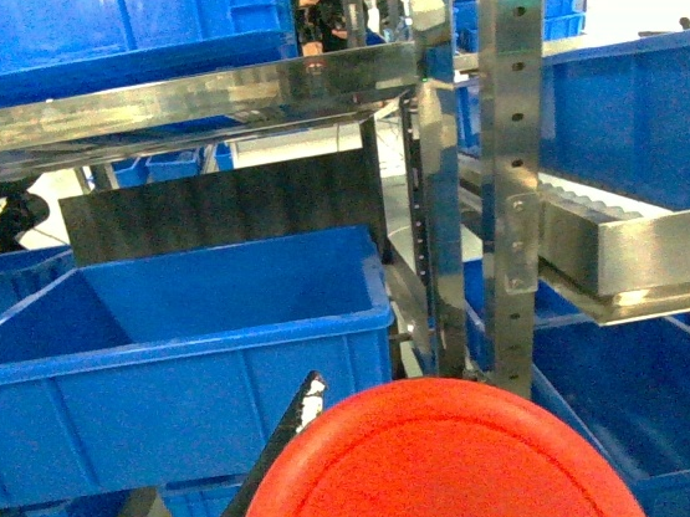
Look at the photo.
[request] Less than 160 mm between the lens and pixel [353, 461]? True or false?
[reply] true
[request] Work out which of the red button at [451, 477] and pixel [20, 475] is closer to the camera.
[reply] the red button at [451, 477]
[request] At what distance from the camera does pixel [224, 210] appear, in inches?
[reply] ~31.1 in
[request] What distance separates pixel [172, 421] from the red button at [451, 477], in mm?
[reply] ~473 mm
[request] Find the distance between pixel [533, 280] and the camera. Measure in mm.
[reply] ~625 mm
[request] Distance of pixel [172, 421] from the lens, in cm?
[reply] ~49.6 cm
